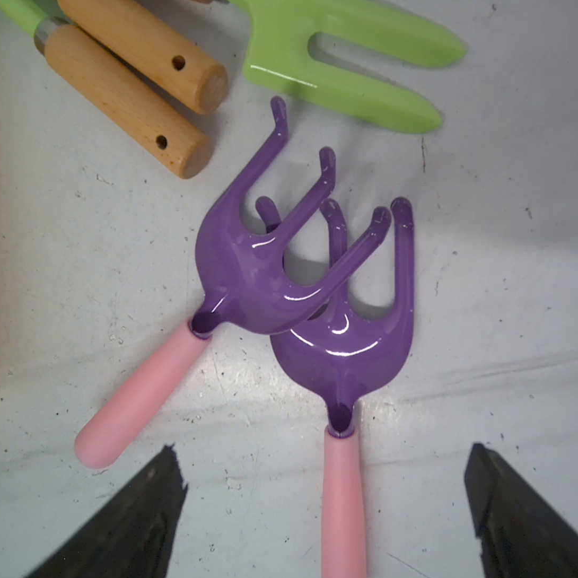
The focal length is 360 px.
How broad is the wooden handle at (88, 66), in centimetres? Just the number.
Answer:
2.1
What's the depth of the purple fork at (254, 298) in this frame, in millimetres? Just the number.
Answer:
170
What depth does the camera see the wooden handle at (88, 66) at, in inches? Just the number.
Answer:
6.2
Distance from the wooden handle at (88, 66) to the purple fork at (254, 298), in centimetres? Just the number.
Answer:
12.1
